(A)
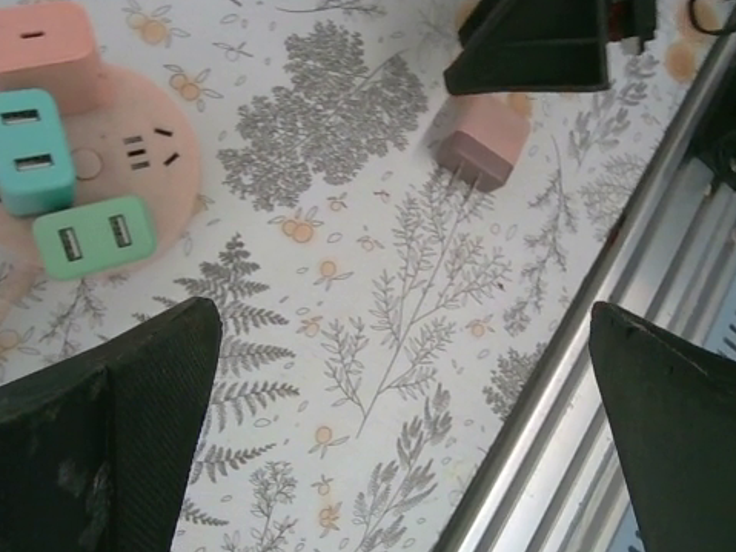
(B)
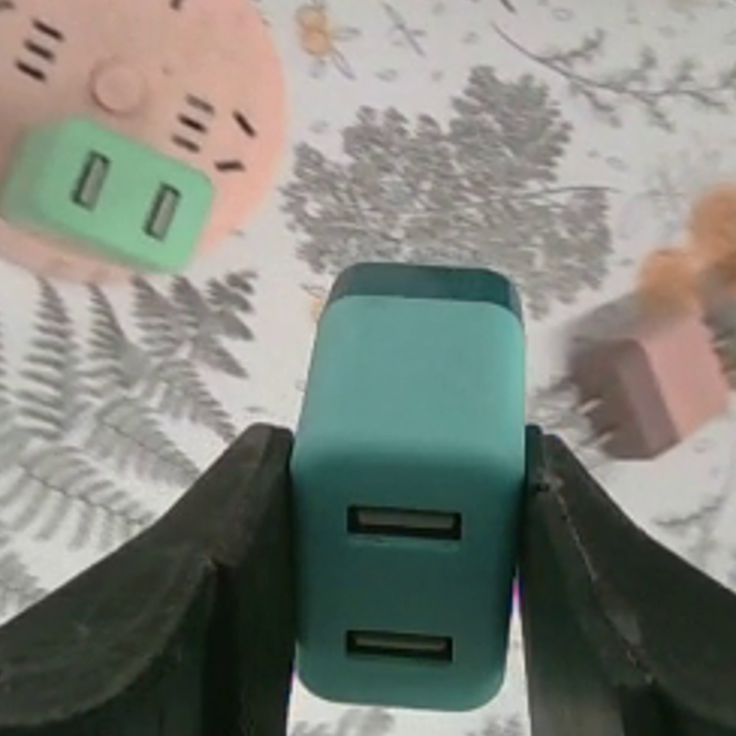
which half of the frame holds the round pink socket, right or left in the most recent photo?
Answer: Left
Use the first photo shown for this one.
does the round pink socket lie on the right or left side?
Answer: Left
